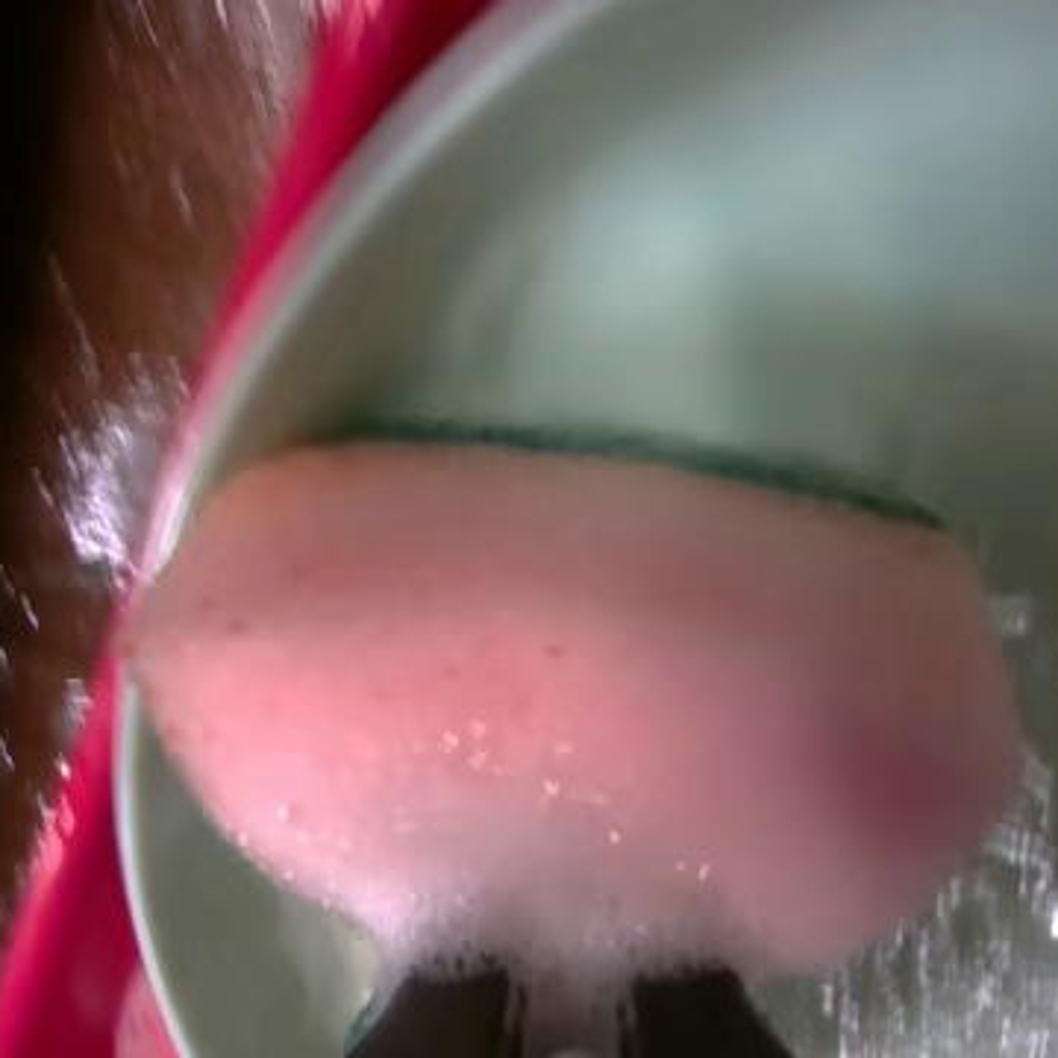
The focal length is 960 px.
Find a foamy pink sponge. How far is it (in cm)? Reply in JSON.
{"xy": [574, 703], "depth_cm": 6.9}
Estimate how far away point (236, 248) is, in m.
0.087
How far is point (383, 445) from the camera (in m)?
0.079
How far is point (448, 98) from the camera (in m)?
0.068
